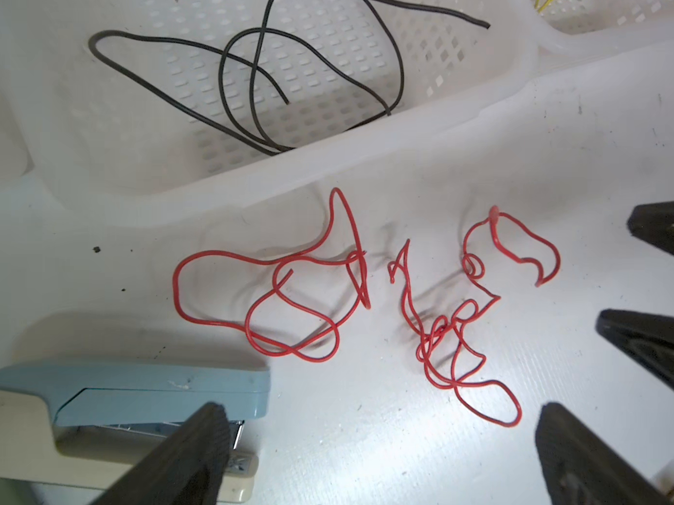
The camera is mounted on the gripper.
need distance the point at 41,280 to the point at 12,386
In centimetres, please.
6.8
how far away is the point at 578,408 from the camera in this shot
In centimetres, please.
26.0
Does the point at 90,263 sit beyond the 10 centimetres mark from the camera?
Yes.
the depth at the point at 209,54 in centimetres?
26.5
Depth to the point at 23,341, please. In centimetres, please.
23.6
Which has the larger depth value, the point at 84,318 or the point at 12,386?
point at 84,318
